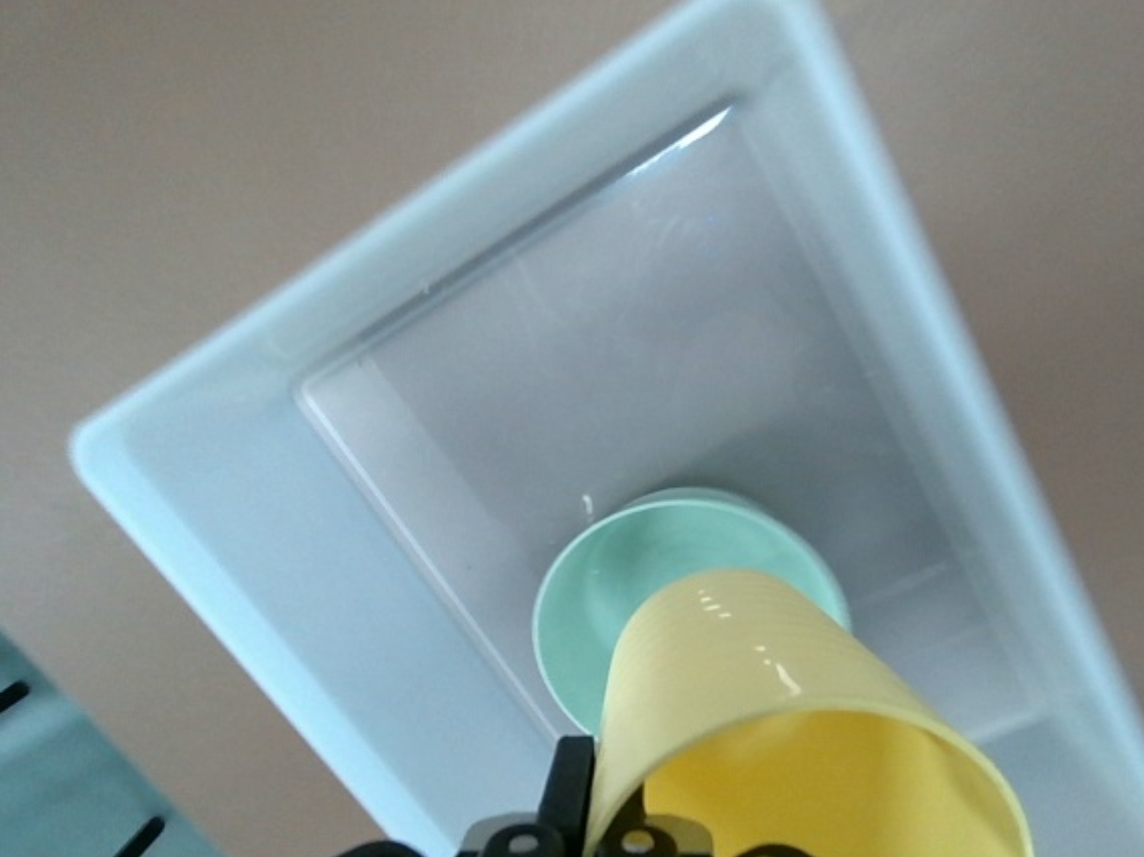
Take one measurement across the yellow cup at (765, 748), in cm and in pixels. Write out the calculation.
True size ≈ 7.3 cm
Edges: (603, 722), (1007, 787)
Apparent size = √((1007 - 603)² + (787 - 722)²) = 409 px
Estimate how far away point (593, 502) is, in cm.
32.8
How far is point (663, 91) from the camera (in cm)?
22.9
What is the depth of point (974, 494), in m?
0.295
